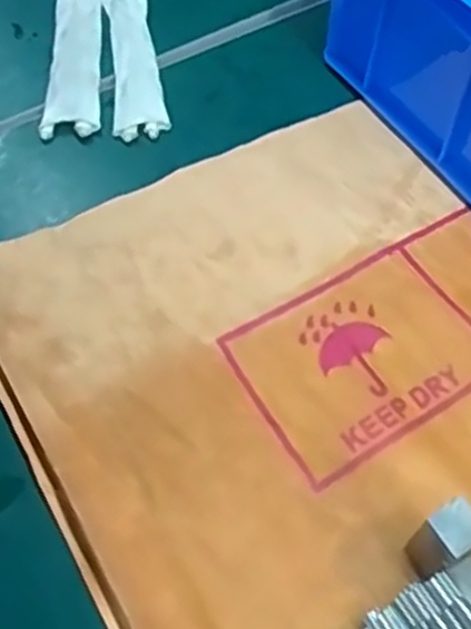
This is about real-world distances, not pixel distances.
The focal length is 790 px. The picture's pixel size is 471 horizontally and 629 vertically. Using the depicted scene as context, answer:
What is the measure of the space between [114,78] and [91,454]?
266 mm

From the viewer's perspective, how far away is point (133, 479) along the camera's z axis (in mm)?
382

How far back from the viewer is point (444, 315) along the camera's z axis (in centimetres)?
44.2

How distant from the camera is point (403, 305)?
44.3cm

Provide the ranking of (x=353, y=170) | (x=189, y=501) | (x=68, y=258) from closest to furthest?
(x=189, y=501) < (x=68, y=258) < (x=353, y=170)

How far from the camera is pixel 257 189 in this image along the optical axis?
46.8 centimetres

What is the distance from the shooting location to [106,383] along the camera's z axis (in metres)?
0.397

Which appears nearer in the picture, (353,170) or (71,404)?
(71,404)

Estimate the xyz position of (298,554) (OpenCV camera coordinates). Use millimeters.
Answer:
(29, 107, 377)

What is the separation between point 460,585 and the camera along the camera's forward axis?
350mm

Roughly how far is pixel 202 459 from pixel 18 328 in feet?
0.377

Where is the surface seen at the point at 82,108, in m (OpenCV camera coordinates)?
(-0.099, -0.134, 0.501)

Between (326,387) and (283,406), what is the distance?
26mm

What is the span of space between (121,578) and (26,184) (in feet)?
0.787

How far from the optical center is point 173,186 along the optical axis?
468 mm

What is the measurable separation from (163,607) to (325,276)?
19.1 cm

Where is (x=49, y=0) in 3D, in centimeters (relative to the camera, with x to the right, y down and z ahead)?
(-13.6, -22.9, 55.3)

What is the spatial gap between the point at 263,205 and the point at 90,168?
11.4cm

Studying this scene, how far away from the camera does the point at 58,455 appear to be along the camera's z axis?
379 mm

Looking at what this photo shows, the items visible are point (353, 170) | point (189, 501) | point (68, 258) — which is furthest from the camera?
point (353, 170)

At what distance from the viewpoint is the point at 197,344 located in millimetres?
419

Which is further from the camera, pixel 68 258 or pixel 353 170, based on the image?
pixel 353 170
